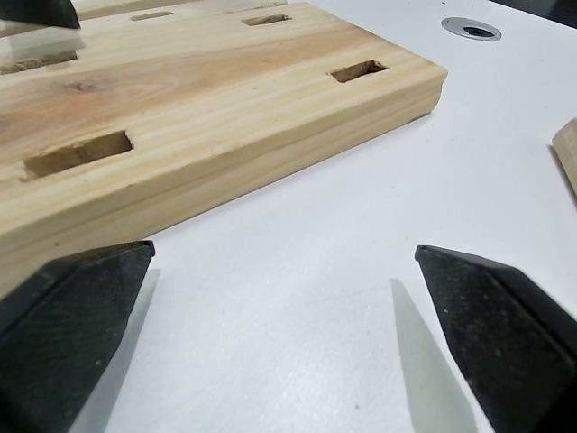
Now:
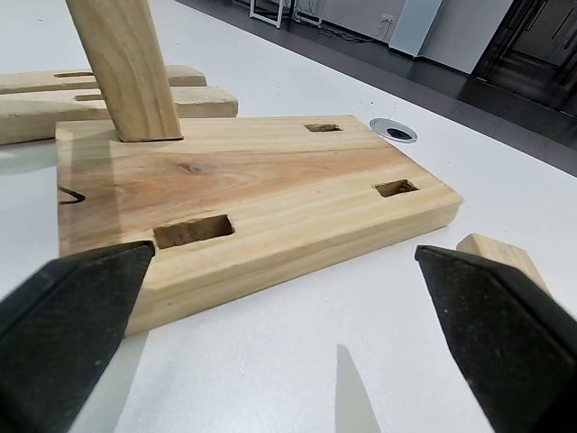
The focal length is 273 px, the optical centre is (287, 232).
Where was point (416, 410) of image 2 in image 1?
hidden
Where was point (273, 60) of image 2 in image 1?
out of view
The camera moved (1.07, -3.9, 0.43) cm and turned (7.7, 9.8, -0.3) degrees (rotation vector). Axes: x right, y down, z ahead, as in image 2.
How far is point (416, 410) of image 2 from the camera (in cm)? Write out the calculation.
Match in image 1: hidden, so can't triangulate
Depth: about 10.6 cm
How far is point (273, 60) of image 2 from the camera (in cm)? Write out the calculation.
Match in image 1: out of view, so can't triangulate
Depth: about 36.7 cm
